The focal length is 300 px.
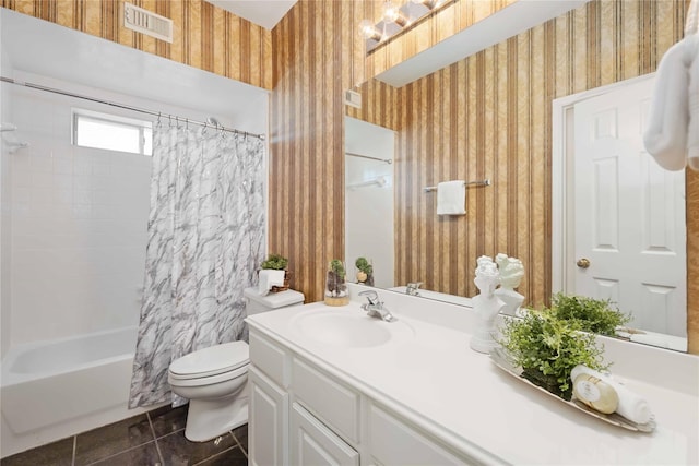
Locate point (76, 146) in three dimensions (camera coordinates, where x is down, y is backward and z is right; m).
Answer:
(-0.66, -2.26, -2.08)

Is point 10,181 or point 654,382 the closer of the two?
point 654,382

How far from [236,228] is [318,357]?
59.7 inches

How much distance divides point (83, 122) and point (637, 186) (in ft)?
11.0

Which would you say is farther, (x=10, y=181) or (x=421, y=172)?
(x=10, y=181)

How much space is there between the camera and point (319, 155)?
5.90 ft

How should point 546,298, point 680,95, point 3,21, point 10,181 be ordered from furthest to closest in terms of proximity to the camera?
point 10,181 > point 3,21 > point 546,298 > point 680,95

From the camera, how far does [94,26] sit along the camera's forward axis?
1.63 metres

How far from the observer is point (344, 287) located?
60.6 inches

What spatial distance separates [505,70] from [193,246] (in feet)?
6.44

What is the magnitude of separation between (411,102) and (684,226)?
985mm

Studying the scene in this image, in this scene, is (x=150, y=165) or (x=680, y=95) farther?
(x=150, y=165)

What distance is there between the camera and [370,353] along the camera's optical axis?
0.90m

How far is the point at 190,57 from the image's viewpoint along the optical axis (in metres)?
1.92

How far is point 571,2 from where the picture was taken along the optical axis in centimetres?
89

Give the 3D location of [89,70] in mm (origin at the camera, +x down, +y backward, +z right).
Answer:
(-1082, -1973, -1732)

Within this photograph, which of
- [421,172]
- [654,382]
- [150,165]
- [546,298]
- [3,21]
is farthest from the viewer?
[150,165]

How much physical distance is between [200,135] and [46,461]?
1.97m

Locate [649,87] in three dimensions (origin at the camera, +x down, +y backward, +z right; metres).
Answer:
(-0.37, -0.75, 0.75)

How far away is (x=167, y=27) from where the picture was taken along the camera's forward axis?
1821mm

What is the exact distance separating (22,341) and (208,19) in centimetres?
254

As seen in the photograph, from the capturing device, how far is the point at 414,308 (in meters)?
1.27

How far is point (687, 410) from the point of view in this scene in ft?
2.03
